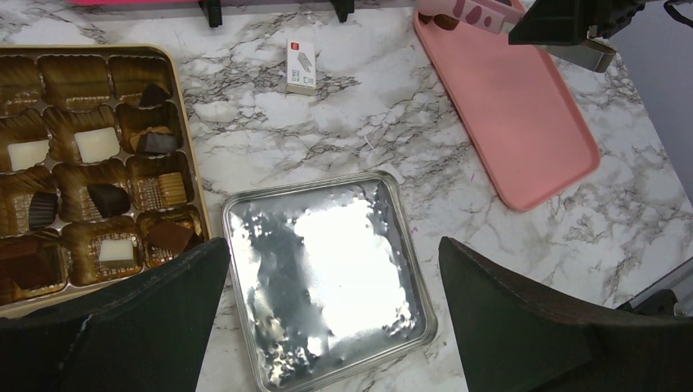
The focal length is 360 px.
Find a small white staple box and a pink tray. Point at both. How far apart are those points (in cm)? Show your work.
Small white staple box: at (299, 49), depth: about 37.7 cm
Pink tray: at (511, 97), depth: about 50.1 cm
Gap across the image: about 28.4 cm
Depth gap = 50.1 - 37.7 = 12.4 cm
Total distance = sqrt(gap across the image^2 + depth gap^2) = sqrt(28.4^2 + 12.4^2) = 31.0 cm
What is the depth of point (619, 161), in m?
0.56
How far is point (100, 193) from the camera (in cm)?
26.5
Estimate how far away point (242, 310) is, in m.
0.31
